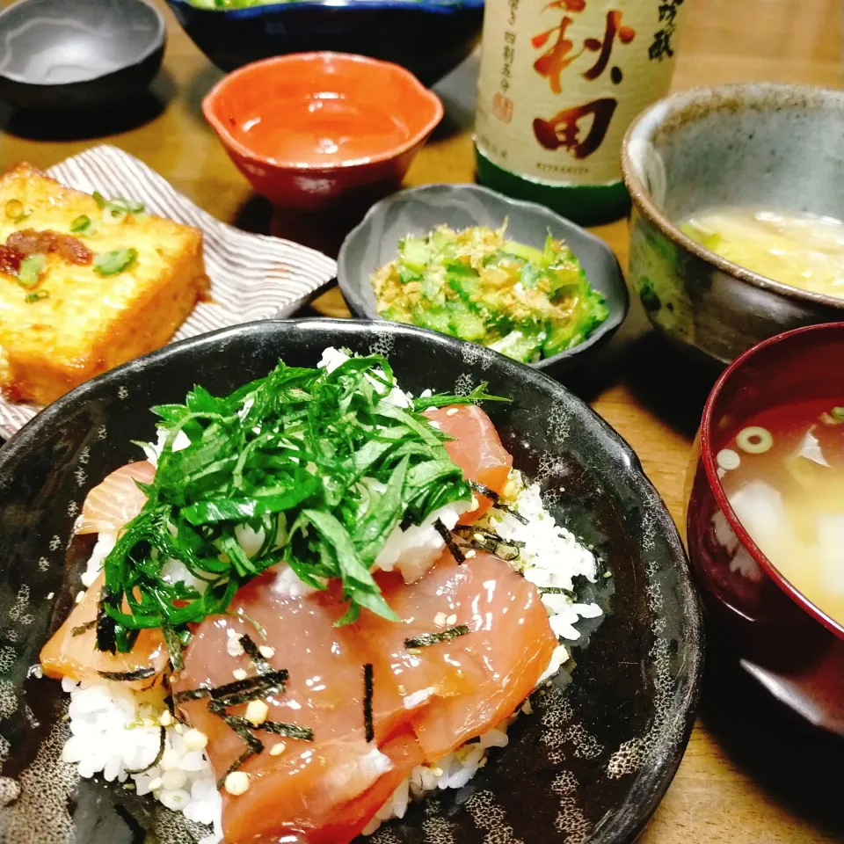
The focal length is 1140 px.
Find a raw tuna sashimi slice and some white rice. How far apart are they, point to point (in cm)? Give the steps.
Raw tuna sashimi slice: pixel (478, 651), depth ≈ 28.2 cm
White rice: pixel (190, 775), depth ≈ 28.3 cm
Gap in the image plane ≈ 7.8 cm
Depth gap = 28.3 − 28.2 = 0.1 cm
Straight-line distance = √(gap in the image plane² + depth gap²) = √(7.8² + 0.1²) = 7.8 cm
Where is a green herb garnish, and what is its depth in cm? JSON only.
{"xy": [280, 491], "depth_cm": 28.2}
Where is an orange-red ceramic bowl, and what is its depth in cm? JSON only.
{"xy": [323, 127], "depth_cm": 49.4}
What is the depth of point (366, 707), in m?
0.27
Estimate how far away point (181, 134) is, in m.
0.55
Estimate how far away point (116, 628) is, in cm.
28.5
